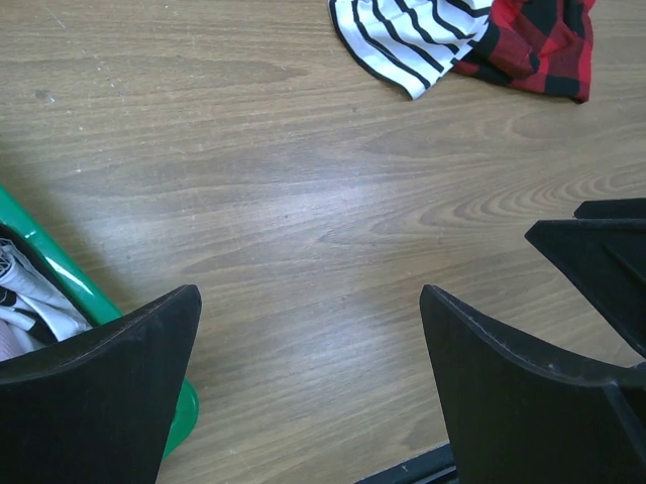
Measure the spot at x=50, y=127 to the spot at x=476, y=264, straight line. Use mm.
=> Just about 335mm.
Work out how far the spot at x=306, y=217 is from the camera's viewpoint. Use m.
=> Roughly 0.297m from the viewpoint.
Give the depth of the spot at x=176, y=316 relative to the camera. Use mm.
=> Somewhere near 128mm.
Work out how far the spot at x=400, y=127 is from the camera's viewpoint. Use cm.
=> Roughly 33.0cm.
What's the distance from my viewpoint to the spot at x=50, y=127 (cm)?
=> Estimated at 24.5cm.
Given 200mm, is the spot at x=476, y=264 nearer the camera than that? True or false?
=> false
